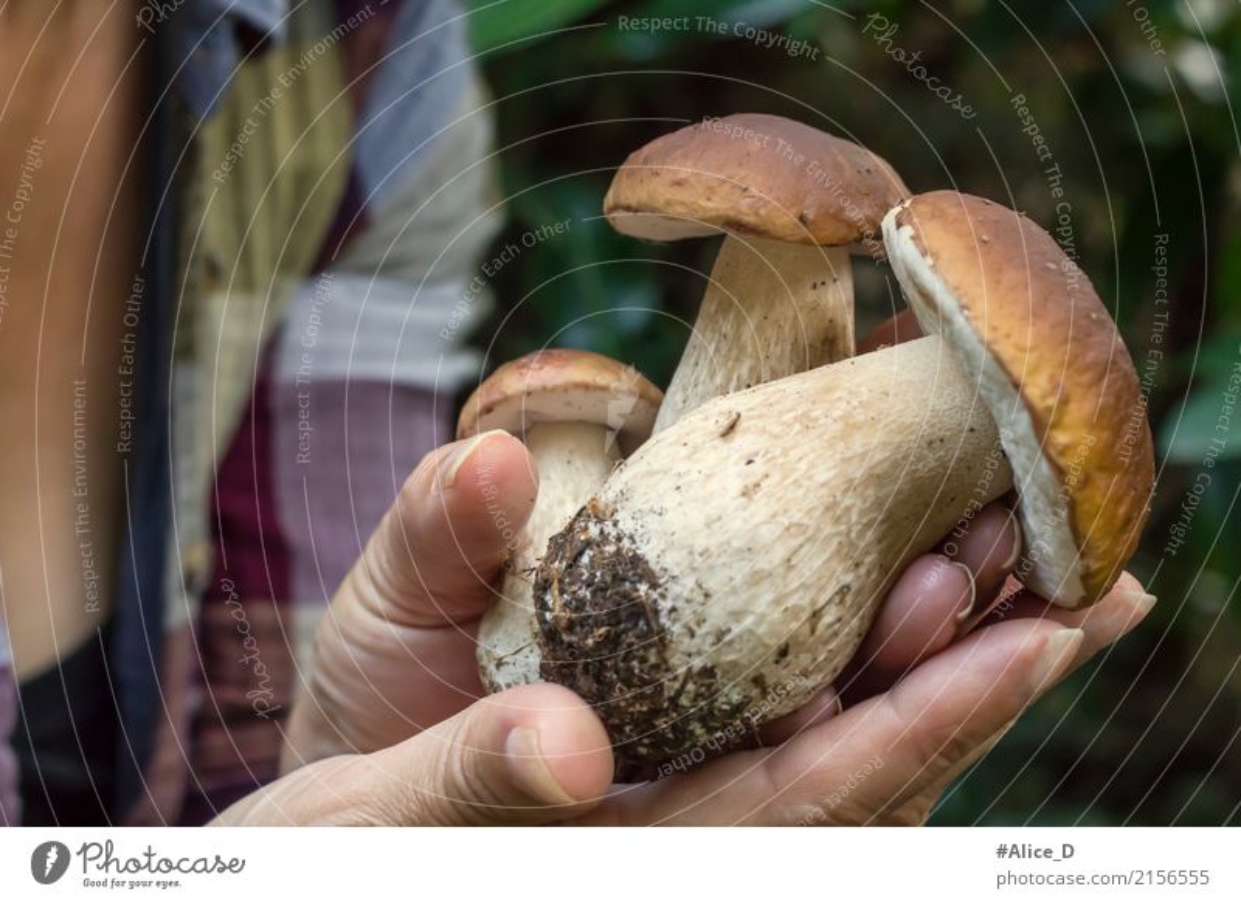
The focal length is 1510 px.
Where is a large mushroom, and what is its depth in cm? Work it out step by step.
Location: (850, 491)
Endpoints: (557, 681), (1106, 318)
Apparent span = √((1106 − 557)² + (681 − 318)²) = 658 px
True span ≈ 11.8 cm
Distance from the camera = focal length × true span / apparent span = 1510 × 11.8 / 658 = 27.1 cm
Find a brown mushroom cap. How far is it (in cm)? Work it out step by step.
Location: (1037, 380)
Endpoints: (950, 191), (1117, 576)
Apparent span = √((1117 − 950)² + (576 − 191)²) = 420 px
True span ≈ 7.0 cm
Distance from the camera = focal length × true span / apparent span = 1510 × 7.0 / 420 = 25.2 cm
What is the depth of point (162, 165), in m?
0.371
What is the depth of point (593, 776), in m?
0.264
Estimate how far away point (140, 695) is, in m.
0.403
